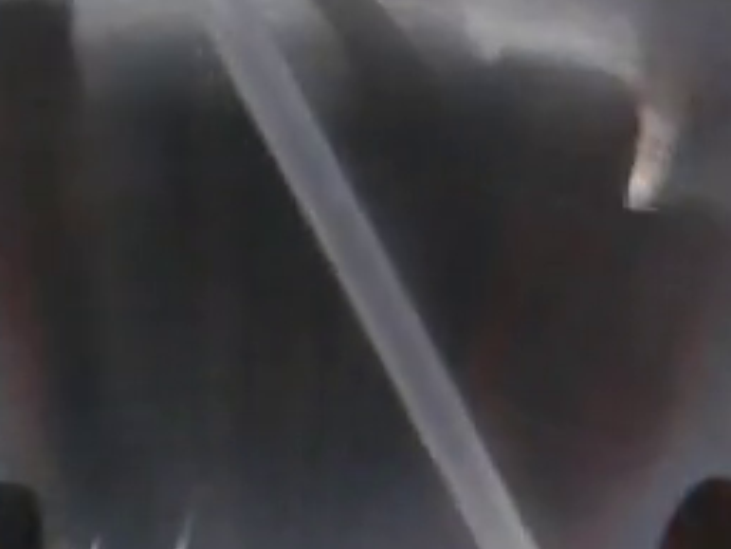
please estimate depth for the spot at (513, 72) 12.8 centimeters
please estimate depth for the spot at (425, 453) 14.0 centimeters
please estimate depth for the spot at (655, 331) 13.8 centimeters
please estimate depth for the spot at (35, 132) 12.7 centimeters
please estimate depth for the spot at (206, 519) 14.1 centimeters
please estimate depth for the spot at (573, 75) 12.8 centimeters
